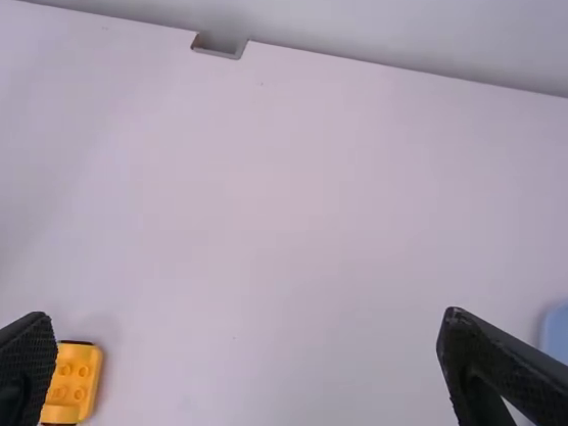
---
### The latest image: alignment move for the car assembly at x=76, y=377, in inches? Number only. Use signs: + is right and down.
[-5.2, 7.9]

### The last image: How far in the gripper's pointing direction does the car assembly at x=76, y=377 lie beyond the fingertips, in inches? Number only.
5.7

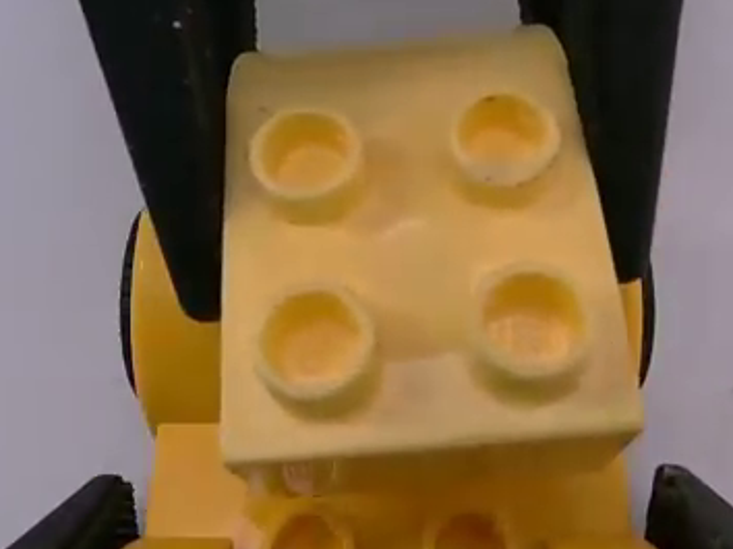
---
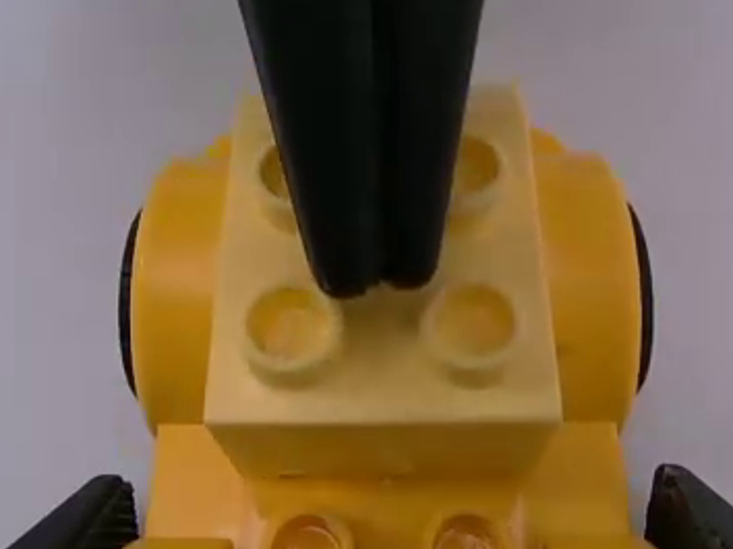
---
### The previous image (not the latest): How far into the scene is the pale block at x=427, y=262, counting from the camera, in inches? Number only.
2.7

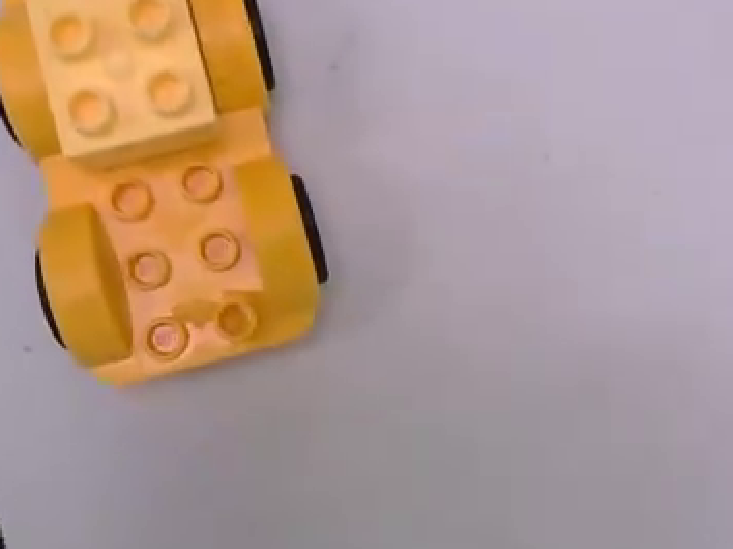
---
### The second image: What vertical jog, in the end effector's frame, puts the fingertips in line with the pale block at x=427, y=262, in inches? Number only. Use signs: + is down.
-1.5

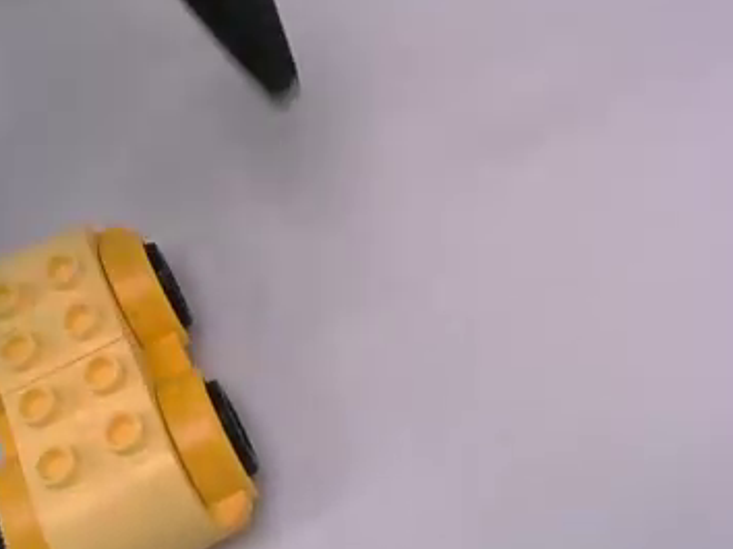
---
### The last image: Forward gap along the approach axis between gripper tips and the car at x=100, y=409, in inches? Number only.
3.2

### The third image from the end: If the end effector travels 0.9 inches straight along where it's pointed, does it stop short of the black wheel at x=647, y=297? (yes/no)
No.

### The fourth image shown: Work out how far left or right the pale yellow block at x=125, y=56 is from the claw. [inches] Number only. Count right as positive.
-2.1

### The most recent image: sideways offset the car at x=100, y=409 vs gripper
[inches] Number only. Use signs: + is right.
-2.6

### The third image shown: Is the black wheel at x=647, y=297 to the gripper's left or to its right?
right

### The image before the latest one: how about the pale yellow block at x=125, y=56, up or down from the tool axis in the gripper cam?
up

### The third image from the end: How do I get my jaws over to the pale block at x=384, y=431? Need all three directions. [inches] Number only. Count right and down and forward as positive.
[0.0, -1.0, -0.6]

